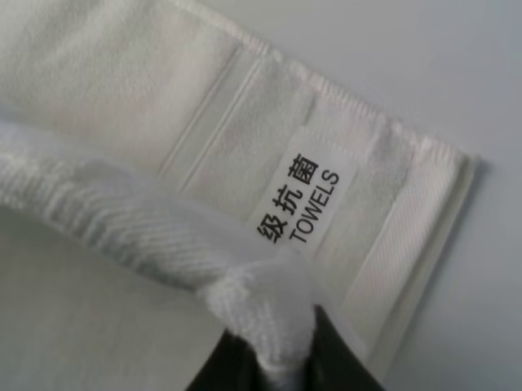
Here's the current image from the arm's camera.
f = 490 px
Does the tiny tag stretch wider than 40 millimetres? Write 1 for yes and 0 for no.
0

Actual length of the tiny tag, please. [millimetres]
49 millimetres.

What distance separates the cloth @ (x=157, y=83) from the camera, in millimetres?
213 millimetres.

